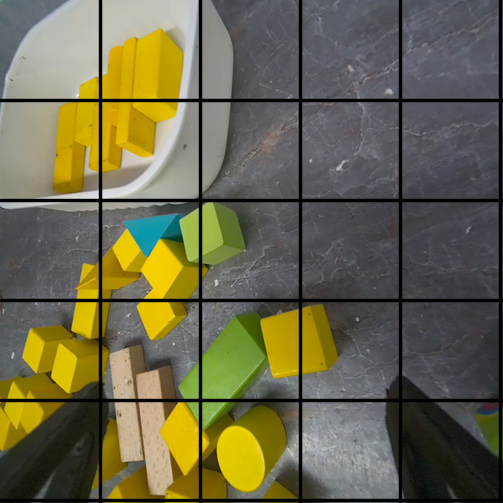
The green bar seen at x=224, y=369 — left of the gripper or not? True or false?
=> true
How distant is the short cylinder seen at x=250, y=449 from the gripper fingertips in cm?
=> I estimate 7.6 cm.
